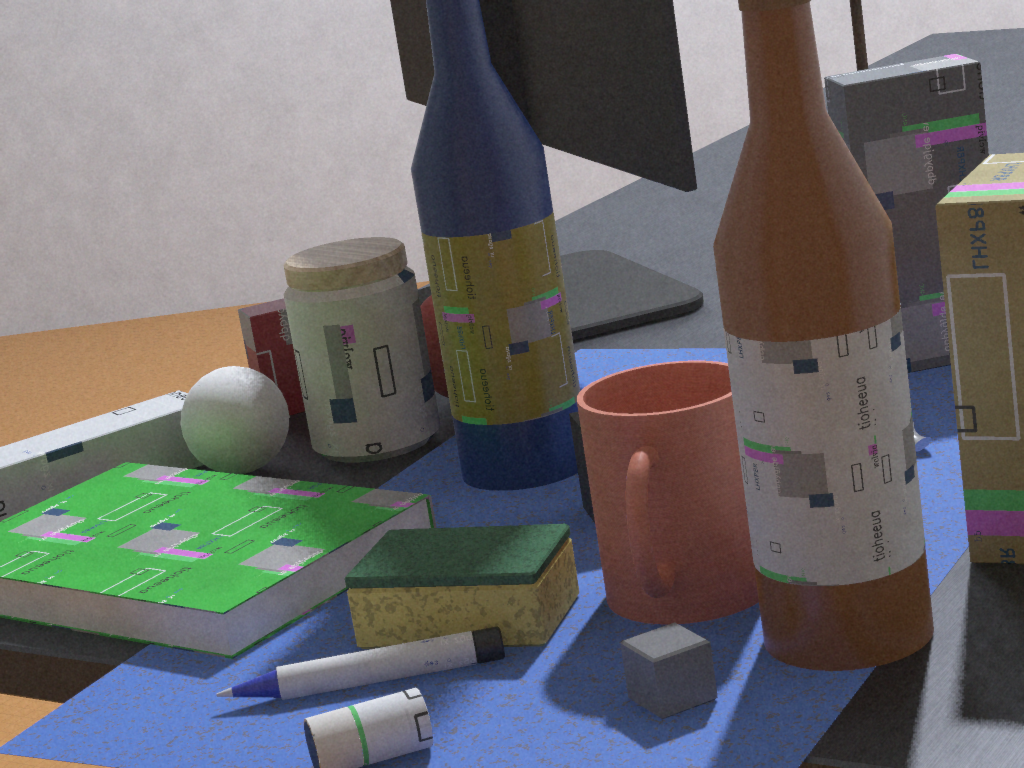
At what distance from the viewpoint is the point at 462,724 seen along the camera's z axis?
933mm

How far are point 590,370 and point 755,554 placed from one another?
19.51 inches

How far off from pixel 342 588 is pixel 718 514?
0.734 ft

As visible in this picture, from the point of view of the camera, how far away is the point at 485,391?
120.5 centimetres

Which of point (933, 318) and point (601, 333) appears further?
point (601, 333)

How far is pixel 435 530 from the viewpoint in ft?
3.487

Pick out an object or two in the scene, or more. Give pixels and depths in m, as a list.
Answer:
- mug [668, 492]: 0.982 m
- book [192, 554]: 1.123 m

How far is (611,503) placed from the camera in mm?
999

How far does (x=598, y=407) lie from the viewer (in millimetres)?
1035

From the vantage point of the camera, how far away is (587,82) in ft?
4.650

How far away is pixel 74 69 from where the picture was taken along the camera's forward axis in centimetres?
457.9

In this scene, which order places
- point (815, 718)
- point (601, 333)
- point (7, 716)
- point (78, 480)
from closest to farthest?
point (815, 718), point (78, 480), point (601, 333), point (7, 716)

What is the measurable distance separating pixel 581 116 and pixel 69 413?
277.1 centimetres

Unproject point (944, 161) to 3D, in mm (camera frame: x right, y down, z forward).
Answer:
(260, -134, 1283)

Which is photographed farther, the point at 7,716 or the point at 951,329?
the point at 7,716

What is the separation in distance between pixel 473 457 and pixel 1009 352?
35.7 centimetres

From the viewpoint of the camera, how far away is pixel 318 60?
453.1cm

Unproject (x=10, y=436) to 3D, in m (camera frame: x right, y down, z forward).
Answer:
(-0.931, 0.097, 3.965)
